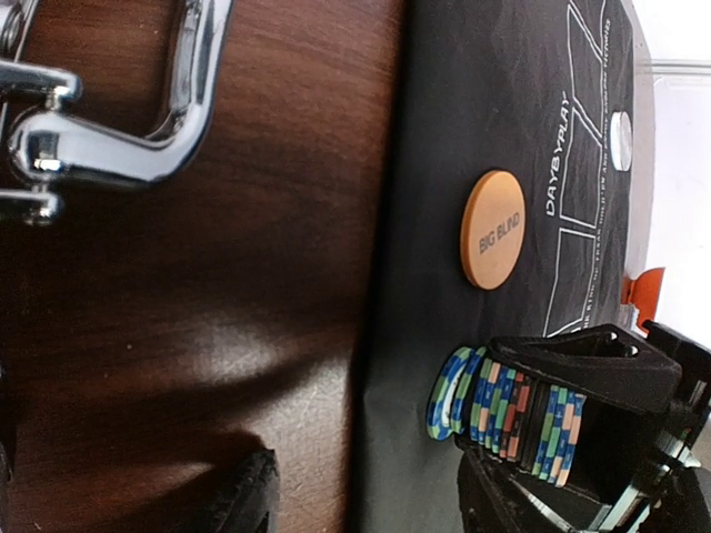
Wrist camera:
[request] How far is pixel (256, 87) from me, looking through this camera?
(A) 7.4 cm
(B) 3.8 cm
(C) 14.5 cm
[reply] A
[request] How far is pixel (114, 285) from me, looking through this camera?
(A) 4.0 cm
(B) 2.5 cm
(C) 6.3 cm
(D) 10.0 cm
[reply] C
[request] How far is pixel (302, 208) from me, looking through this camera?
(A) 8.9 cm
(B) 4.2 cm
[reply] A
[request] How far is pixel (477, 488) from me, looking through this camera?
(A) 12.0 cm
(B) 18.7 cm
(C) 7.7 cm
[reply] C
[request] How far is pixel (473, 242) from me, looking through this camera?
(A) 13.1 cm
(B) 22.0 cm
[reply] A
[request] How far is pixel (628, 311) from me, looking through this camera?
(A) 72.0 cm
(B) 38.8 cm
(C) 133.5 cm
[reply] B
